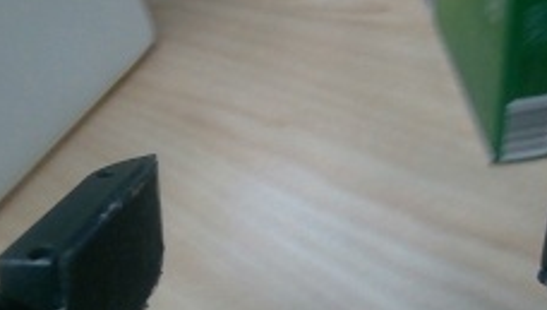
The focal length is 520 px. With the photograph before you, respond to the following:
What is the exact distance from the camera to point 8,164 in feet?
0.75

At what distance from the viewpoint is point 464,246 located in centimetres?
17.5

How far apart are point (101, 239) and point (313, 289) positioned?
114 millimetres

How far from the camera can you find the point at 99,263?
0.07 metres

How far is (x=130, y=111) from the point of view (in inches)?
10.25

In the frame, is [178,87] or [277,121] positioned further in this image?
[178,87]

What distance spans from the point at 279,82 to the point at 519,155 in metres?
0.11

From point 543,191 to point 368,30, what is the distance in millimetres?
123

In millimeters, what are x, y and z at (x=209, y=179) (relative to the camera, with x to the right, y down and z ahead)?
(-26, 10, 220)

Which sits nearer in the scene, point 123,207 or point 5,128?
point 123,207

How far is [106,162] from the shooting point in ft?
0.79

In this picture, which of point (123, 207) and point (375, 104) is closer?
point (123, 207)

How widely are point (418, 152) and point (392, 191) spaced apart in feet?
0.07

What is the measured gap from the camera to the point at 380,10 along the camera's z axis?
0.27m

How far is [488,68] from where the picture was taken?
174 mm

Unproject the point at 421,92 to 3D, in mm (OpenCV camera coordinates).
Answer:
(66, -28, 228)

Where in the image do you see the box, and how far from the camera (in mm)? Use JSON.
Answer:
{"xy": [514, 10], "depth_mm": 145}

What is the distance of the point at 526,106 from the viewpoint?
0.565ft
